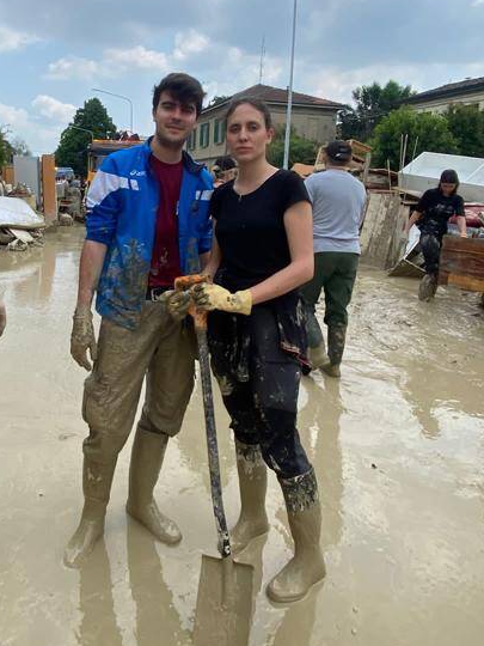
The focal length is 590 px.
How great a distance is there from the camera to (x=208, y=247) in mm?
2427

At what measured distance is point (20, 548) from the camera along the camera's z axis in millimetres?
2522

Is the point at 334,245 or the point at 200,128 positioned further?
the point at 200,128

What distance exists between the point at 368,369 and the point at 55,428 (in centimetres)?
274

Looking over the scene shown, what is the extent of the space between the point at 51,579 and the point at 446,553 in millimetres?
1683

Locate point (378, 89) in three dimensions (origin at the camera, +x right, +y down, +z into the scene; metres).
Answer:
(10.19, -17.63, 43.85)

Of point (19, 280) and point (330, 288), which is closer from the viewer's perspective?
point (330, 288)

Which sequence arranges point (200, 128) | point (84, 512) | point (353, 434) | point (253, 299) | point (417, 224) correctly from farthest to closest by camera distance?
point (200, 128)
point (417, 224)
point (353, 434)
point (84, 512)
point (253, 299)

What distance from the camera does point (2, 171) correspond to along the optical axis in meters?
21.2

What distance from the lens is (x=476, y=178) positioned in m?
13.2

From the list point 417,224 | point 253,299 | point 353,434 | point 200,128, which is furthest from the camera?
point 200,128

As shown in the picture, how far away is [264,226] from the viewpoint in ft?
6.94

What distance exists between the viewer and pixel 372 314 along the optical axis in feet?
23.5

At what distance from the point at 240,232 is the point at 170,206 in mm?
340

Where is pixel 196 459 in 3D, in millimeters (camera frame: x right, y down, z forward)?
(-273, 760, 3486)

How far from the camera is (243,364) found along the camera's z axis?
7.32 ft

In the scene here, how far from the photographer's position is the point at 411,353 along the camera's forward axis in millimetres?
5793

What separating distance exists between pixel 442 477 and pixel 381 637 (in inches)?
54.3

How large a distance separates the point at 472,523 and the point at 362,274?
7.33 metres

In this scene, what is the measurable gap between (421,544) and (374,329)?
3.74 m

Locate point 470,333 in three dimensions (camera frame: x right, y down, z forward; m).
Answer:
(2.35, 0.06, 6.63)

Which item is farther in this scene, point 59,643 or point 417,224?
point 417,224

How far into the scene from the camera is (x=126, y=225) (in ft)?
7.34
